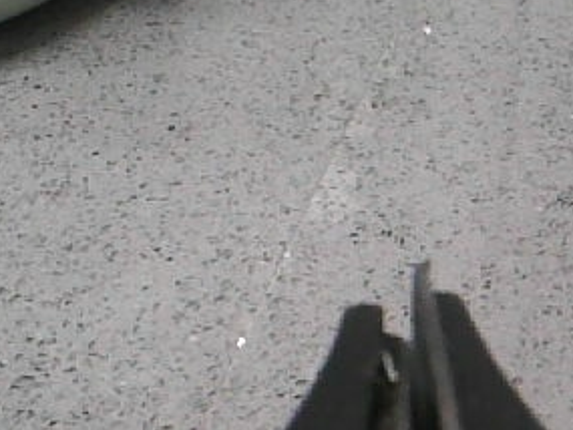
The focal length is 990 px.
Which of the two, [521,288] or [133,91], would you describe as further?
[133,91]

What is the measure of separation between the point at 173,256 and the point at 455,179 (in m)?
0.099

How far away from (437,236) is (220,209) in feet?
0.240

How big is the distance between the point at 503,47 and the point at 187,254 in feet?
0.530

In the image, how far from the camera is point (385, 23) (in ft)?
1.346

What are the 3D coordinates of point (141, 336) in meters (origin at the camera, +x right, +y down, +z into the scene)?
(-0.042, 0.035, 0.302)

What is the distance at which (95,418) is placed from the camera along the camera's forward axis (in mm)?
284

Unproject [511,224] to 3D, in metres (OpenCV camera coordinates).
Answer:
(0.075, 0.003, 0.327)

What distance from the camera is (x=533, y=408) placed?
279mm

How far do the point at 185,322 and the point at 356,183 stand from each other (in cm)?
7.8

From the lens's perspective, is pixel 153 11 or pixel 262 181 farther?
pixel 153 11

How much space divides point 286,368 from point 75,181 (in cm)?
10.7

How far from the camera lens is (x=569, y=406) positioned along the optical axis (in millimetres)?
279

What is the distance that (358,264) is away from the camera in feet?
1.043

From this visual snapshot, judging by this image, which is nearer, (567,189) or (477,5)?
(567,189)

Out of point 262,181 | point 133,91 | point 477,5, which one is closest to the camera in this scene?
point 262,181

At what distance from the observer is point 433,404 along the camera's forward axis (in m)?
0.092

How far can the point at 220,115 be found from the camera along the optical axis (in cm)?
37.1

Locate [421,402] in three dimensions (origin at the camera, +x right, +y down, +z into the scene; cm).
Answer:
(1.3, 1.8, 9.6)

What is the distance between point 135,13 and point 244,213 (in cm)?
13.0

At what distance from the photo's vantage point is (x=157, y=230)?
1.089 feet

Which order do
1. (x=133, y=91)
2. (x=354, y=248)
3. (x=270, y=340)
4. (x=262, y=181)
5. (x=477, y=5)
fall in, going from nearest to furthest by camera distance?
(x=270, y=340) < (x=354, y=248) < (x=262, y=181) < (x=133, y=91) < (x=477, y=5)

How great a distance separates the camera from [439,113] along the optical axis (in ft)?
1.209
